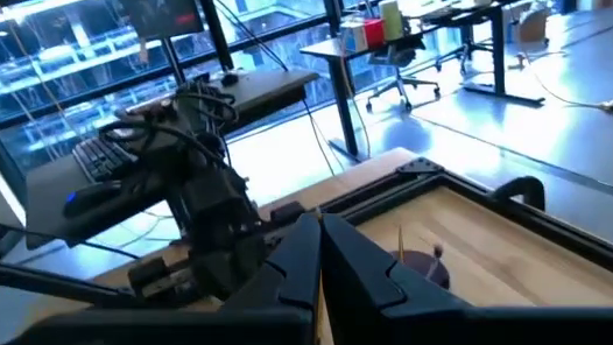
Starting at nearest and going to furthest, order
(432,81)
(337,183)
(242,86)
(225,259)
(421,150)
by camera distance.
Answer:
(225,259) → (337,183) → (242,86) → (421,150) → (432,81)

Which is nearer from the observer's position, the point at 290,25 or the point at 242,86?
the point at 242,86

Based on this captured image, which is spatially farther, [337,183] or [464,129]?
[464,129]

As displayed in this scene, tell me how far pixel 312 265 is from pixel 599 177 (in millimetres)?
2305

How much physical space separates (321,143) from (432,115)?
0.91 metres

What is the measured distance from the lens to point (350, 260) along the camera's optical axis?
0.07 metres

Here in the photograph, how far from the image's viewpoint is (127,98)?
309.8cm

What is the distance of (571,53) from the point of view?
3454mm

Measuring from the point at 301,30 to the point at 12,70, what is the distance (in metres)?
2.39

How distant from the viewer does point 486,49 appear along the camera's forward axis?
12.216 feet

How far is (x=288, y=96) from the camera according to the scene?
0.99m

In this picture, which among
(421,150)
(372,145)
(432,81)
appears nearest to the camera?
(421,150)

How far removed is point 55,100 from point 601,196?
11.848 feet

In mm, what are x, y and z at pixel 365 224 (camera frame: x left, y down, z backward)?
(-93, 82, -611)

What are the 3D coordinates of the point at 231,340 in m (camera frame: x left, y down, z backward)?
(0.007, 0.015, -0.035)

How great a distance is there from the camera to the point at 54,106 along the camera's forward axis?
291.8 cm

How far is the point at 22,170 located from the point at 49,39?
3.616 ft

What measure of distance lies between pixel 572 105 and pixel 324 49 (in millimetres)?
1727

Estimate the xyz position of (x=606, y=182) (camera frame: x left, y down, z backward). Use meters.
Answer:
(-1.420, 0.046, -1.848)

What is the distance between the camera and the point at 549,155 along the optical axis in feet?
7.10

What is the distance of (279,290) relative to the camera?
0.204ft

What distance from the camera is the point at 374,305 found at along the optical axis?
0.06 metres

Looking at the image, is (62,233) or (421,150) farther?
(421,150)
